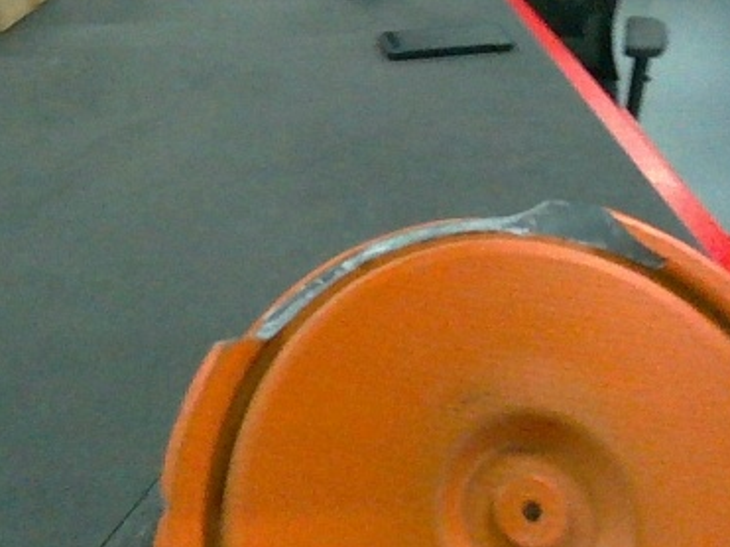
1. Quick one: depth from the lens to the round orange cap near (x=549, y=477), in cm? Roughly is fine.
I'd estimate 7cm.
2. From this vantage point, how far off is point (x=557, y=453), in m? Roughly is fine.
Close to 0.07m.
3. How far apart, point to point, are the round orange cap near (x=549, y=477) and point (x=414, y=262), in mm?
About 23mm apart.
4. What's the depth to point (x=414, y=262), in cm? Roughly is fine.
I'd say 7cm.
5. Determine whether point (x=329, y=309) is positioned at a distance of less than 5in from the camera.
Yep.
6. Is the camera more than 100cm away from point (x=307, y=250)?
Nope.
